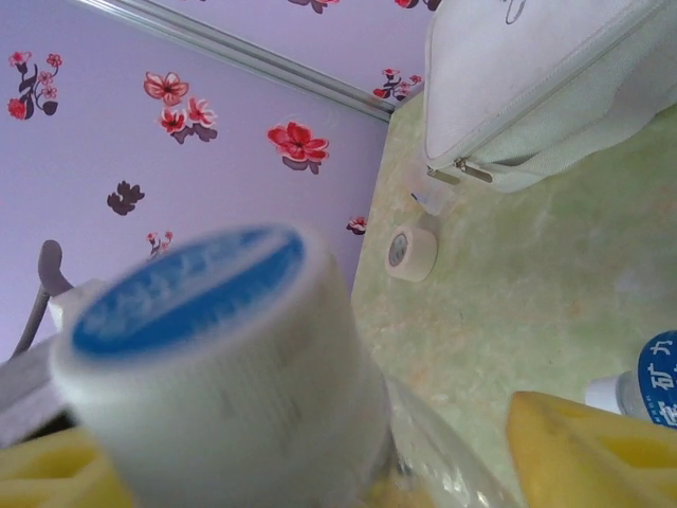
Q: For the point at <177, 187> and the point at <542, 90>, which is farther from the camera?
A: point at <177, 187>
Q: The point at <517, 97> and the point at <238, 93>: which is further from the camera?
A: point at <238, 93>
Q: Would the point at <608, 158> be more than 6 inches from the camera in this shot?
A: yes
